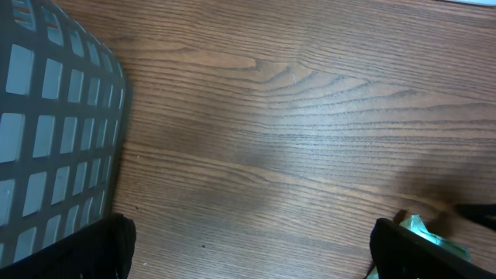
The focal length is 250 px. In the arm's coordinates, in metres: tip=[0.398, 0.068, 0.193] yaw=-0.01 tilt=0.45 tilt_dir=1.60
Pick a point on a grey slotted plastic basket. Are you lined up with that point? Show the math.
Grey slotted plastic basket: pixel (66, 90)
Going straight down, the gripper lands at: (251, 168)
Gap right in the image ~ -0.123 m
Gap up in the image ~ 0.066 m
Image right, in the arm's axes = (cos(yaw), sin(yaw)) = (cos(-0.01), sin(-0.01)) = (1.000, -0.010)
Image up, in the arm's axes = (-sin(yaw), cos(yaw)) = (0.010, 1.000)
Move = gap right * image right + gap up * image up = -0.123 * (1.000, -0.010) + 0.066 * (0.010, 1.000) = (-0.122, 0.067) m
Goal = tip + move = (0.398, 0.068) + (-0.122, 0.067) = (0.276, 0.135) m
Distance to move = sqrt((-0.122)**2 + 0.067**2) = 0.139 m
Lined up (within 0.02 m)? 0.139 >= 0.02, so no
